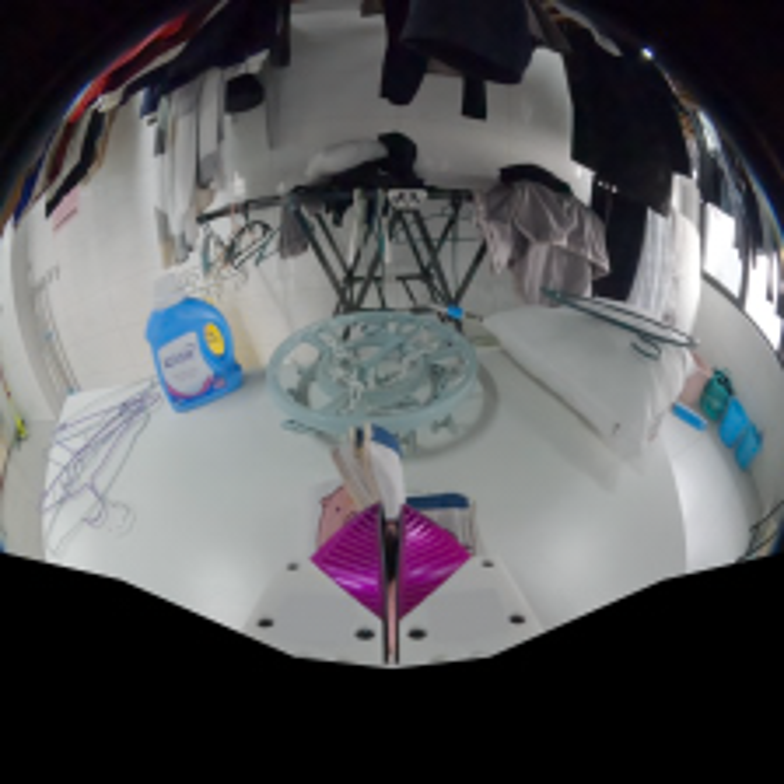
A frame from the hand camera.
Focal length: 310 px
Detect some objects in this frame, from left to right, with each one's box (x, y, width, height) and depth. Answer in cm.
1. blue detergent bottle: [147, 273, 95, 140]; 40.2 cm
2. black folding rack: [200, 189, 286, 126]; 135.1 cm
3. gray garment: [280, 200, 28, 59]; 103.7 cm
4. white pillow: [304, 140, 84, 46]; 88.0 cm
5. gray garment: [476, 182, 133, 122]; 83.3 cm
6. white pillow: [483, 304, 207, 154]; 38.0 cm
7. black garment: [500, 164, 74, 32]; 88.7 cm
8. black garment: [592, 182, 56, 119]; 84.0 cm

